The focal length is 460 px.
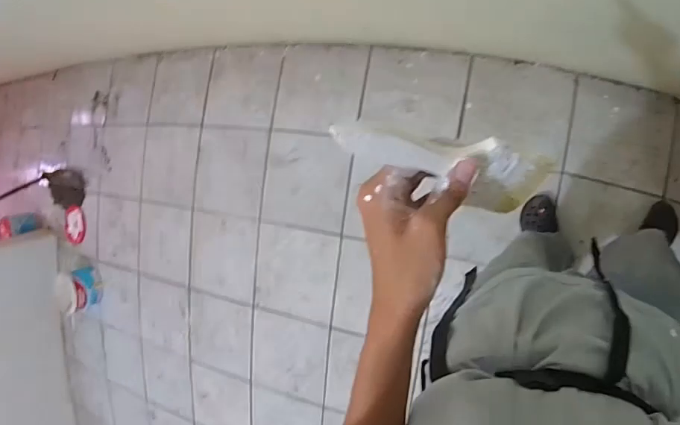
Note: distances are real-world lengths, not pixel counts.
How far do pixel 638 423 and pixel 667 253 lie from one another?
19.96 inches

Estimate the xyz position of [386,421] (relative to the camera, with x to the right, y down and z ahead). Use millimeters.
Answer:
(31, 152, 308)

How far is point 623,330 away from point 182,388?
1.836 meters

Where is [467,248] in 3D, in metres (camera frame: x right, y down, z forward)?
(0.358, 0.098, 1.252)

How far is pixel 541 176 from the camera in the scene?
331 millimetres

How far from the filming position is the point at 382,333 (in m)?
0.296

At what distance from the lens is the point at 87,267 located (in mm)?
1922

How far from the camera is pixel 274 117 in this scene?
1.486m

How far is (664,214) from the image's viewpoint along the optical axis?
1015mm

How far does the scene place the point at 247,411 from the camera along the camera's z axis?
65.37 inches

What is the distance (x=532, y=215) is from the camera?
3.769 ft

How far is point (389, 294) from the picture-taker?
0.292 meters

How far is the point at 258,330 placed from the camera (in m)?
1.586

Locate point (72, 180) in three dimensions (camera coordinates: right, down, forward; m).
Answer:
(-1.284, -0.206, 1.921)

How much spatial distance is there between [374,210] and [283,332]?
134.1 centimetres
